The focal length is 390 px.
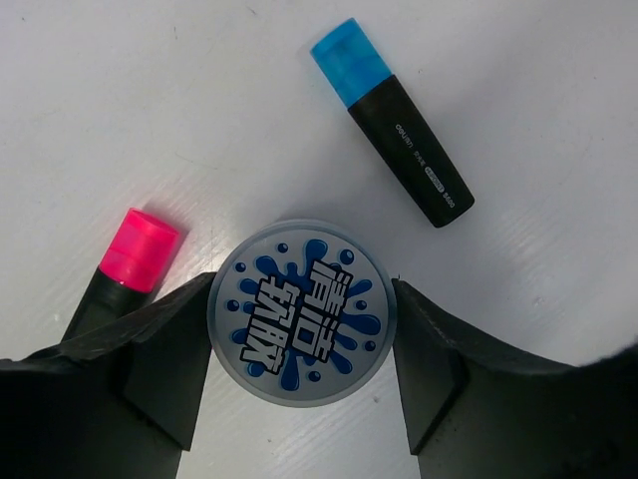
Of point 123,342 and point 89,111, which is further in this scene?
point 89,111

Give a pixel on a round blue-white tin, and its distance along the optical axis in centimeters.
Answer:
(301, 312), 13.0 centimeters

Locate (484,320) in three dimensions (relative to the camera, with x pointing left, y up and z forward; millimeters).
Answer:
(-86, -40, 202)

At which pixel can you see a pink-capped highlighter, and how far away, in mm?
(135,255), 180 mm

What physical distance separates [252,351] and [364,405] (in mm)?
99

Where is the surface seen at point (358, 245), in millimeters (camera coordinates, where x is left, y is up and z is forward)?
(-13, -1, 130)

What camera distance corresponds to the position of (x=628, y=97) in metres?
0.195

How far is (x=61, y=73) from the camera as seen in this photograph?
189 millimetres

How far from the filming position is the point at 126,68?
189 millimetres

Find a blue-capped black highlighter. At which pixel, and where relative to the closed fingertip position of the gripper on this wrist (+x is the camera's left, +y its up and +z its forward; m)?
(391, 120), offset (-0.039, 0.073, 0.030)

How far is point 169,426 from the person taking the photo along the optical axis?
0.330 ft

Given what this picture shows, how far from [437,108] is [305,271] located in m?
0.118

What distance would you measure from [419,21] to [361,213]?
9.8 centimetres

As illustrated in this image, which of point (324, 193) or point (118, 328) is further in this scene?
point (324, 193)

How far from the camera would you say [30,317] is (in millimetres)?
197

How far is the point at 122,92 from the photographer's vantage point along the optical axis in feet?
0.623

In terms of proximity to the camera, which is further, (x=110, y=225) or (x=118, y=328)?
(x=110, y=225)

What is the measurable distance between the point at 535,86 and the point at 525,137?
2.5 centimetres

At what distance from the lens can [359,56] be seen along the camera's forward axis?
0.579 ft

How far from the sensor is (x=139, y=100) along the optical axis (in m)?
0.190
